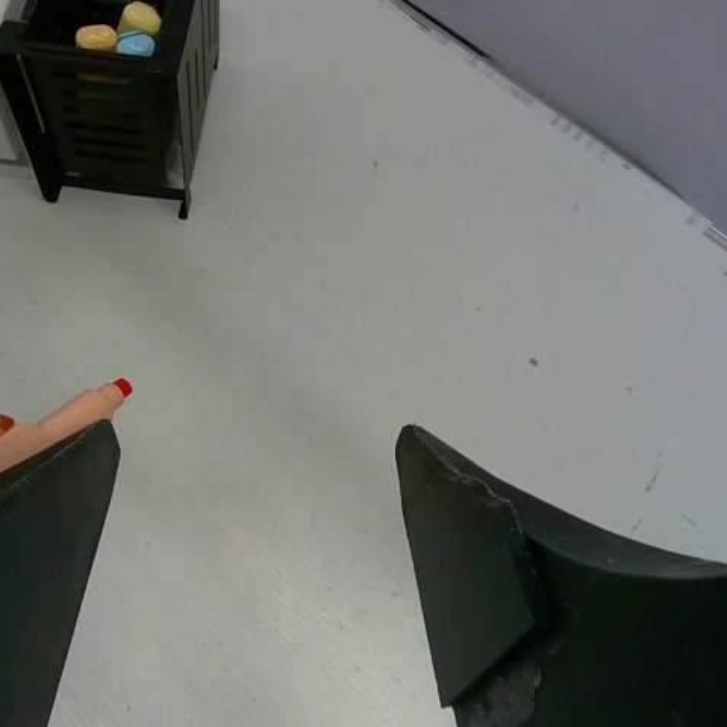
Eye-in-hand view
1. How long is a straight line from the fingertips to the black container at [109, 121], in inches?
about 12.4 in
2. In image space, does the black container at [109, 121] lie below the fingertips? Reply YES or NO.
NO
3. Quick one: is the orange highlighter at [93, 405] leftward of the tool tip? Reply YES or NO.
YES
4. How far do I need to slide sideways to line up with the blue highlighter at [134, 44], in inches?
3.2 in to the left
